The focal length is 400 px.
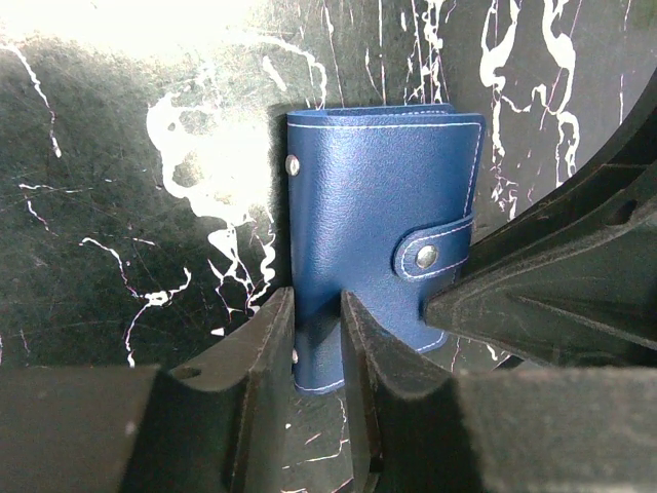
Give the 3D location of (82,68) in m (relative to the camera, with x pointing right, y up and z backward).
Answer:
(-0.058, 0.044, -0.097)

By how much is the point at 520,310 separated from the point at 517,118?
9.3 cm

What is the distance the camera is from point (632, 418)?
31mm

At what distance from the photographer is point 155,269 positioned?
0.12 metres

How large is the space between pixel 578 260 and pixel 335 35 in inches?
4.17

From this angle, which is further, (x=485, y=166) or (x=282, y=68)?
(x=485, y=166)

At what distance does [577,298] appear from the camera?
0.14 meters

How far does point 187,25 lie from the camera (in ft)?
0.34

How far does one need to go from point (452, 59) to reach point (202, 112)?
0.323 ft

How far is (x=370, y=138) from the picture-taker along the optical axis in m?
0.12

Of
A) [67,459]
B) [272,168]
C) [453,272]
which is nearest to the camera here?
[67,459]

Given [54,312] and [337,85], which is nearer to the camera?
[54,312]

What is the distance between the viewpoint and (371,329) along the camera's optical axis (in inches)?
3.97

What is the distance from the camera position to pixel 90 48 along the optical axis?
97 mm

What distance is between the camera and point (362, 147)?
4.90 inches

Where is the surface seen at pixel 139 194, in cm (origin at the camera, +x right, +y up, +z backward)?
(-5.2, 1.6, -11.3)

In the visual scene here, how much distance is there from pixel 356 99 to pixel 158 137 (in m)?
0.07
